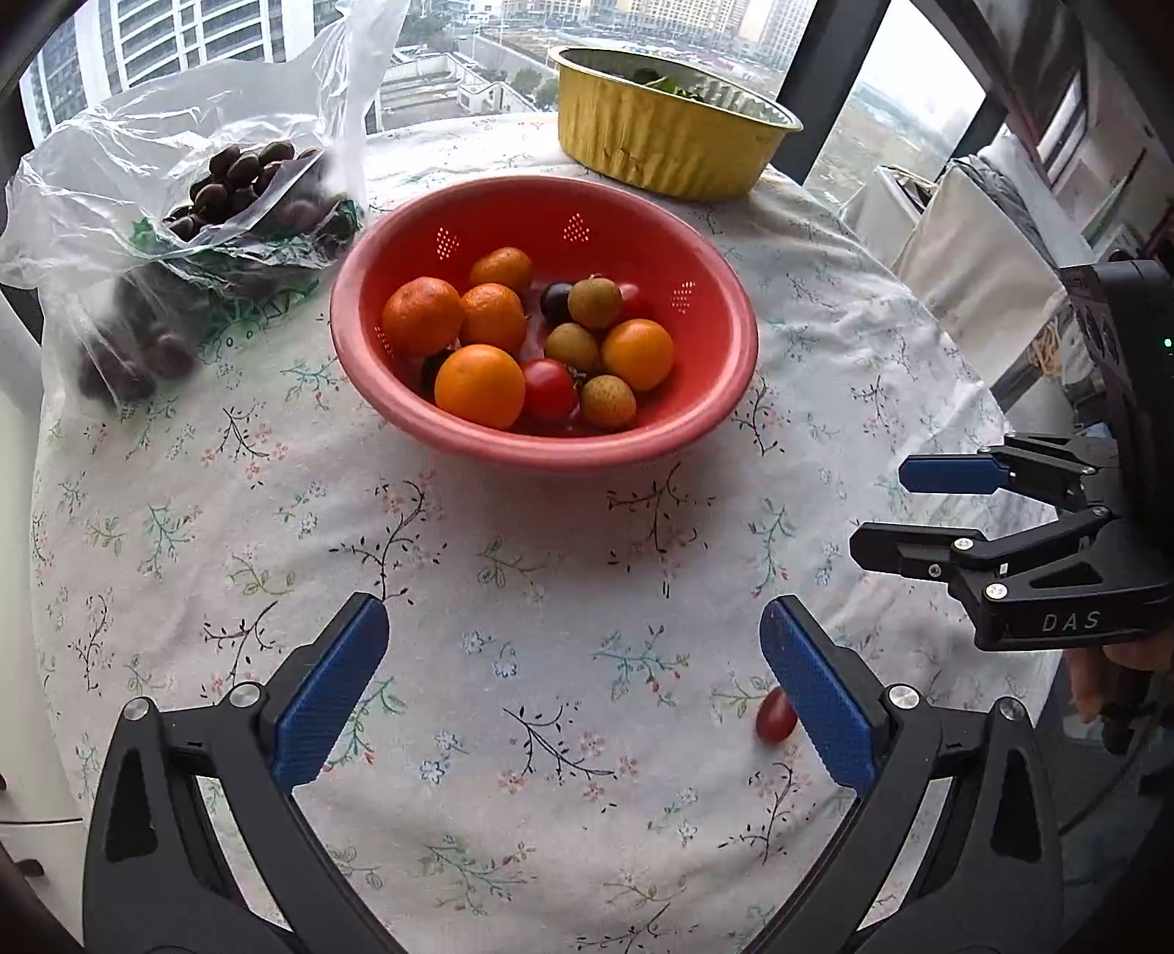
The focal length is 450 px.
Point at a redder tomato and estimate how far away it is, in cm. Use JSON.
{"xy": [552, 395], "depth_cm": 19.9}
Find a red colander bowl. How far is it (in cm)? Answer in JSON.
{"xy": [577, 230], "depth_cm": 24.9}
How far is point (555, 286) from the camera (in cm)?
23.2
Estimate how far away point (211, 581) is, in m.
0.156
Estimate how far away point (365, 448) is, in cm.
19.9
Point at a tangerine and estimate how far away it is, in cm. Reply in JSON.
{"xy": [422, 316], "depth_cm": 18.0}
